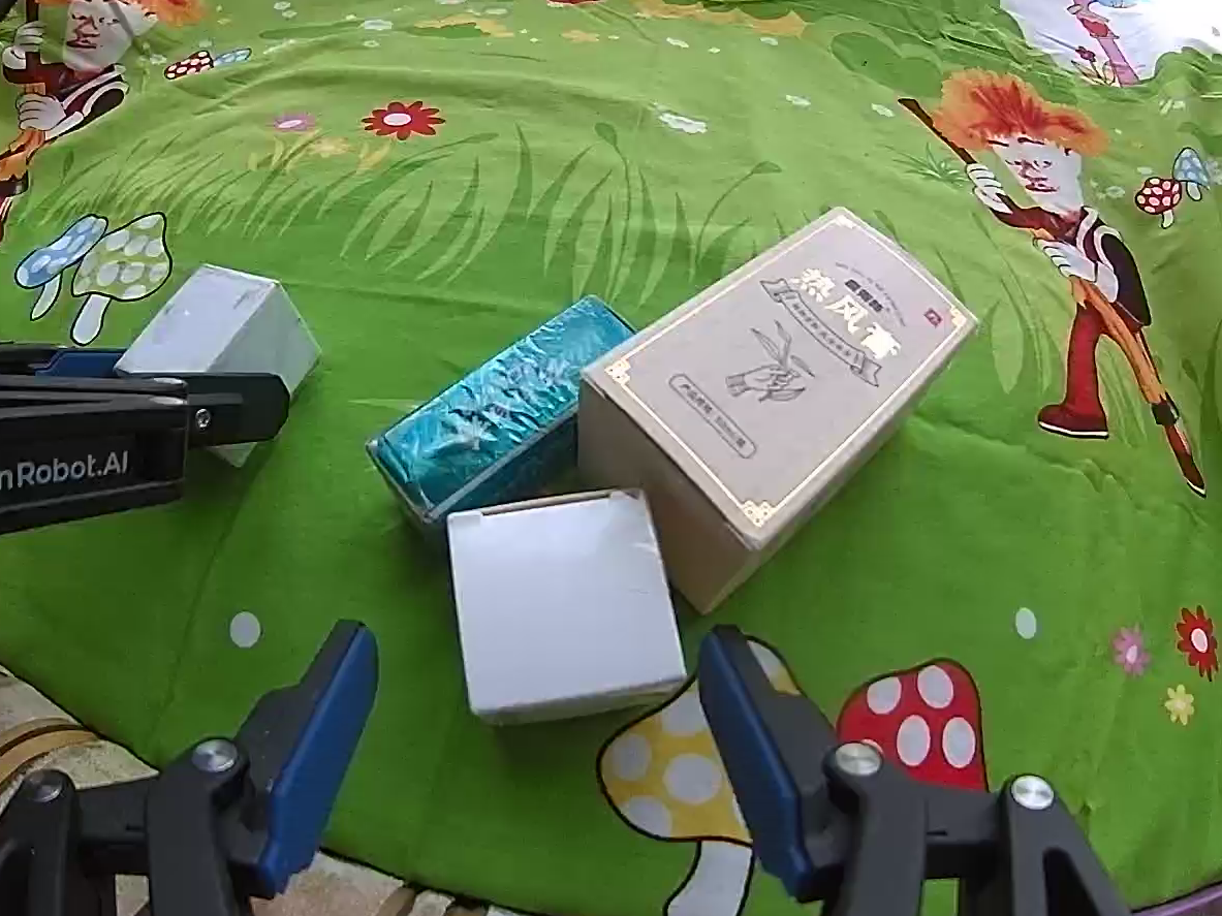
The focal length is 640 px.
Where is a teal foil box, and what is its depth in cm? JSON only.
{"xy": [500, 417], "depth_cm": 14.5}
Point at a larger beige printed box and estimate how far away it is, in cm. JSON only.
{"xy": [779, 381], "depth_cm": 12.6}
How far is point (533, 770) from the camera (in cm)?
14.0
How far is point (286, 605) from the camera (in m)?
0.158
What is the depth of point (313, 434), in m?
0.182
